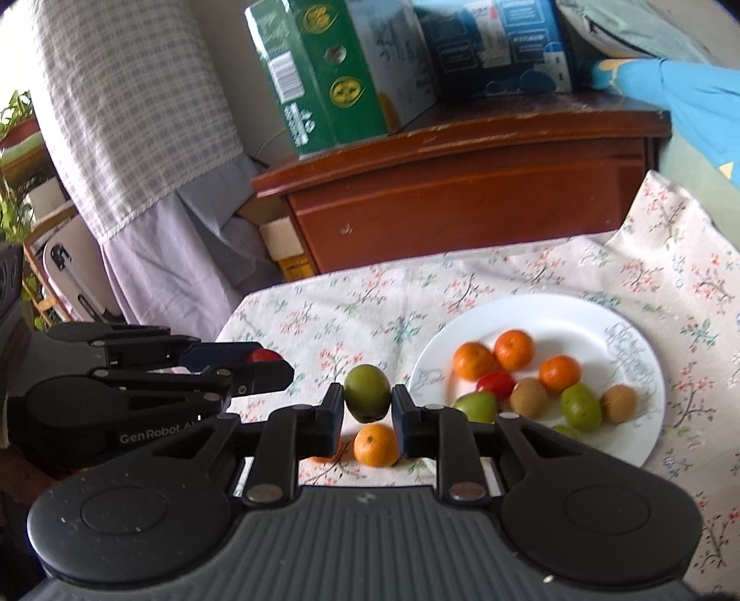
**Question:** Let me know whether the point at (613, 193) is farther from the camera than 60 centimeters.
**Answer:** no

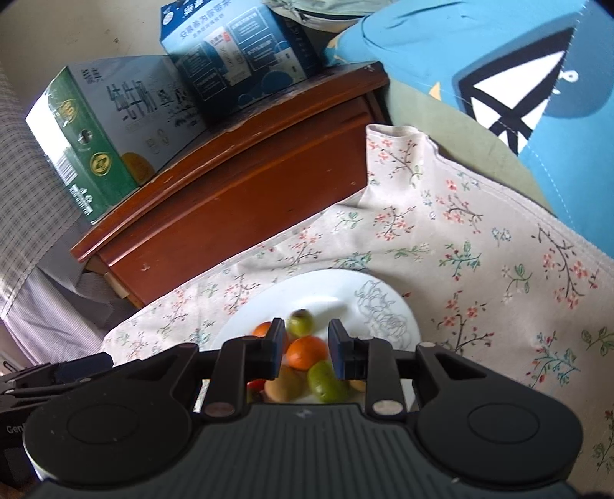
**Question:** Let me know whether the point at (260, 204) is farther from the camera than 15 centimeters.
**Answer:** yes

